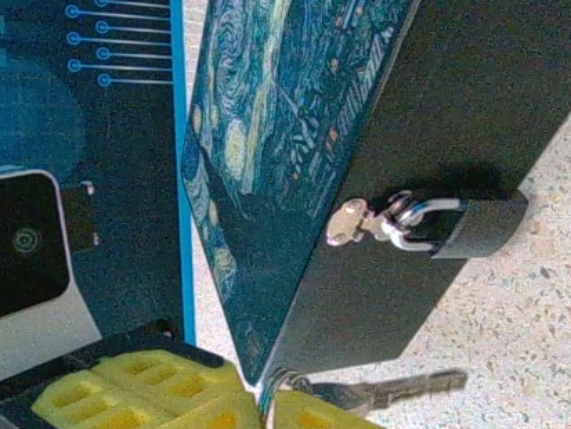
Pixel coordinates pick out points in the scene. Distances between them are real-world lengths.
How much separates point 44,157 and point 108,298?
210 millimetres

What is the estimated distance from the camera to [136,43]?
0.763 m

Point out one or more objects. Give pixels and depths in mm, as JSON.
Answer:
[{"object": "padlock", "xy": [477, 224], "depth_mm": 205}, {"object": "black box", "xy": [508, 35], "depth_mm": 162}, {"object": "small silvery hasp", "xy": [356, 219], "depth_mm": 194}]

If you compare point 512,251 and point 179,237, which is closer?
point 512,251

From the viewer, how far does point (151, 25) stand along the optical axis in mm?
772

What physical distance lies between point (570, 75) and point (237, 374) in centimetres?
14.7

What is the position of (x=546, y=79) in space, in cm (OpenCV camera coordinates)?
(8.6, -4.5, 18.2)

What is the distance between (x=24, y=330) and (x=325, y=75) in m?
0.129

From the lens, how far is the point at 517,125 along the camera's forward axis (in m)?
0.194

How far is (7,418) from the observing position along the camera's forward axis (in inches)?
4.92

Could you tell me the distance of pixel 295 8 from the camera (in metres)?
0.206

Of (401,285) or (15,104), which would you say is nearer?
(401,285)

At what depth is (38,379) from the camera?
0.511 ft

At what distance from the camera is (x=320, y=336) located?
0.815ft

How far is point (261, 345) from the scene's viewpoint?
25.1cm

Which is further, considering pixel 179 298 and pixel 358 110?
pixel 179 298

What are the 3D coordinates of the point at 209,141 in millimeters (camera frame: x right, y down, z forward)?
(-44, -42, 311)

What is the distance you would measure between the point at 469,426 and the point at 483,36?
0.581ft
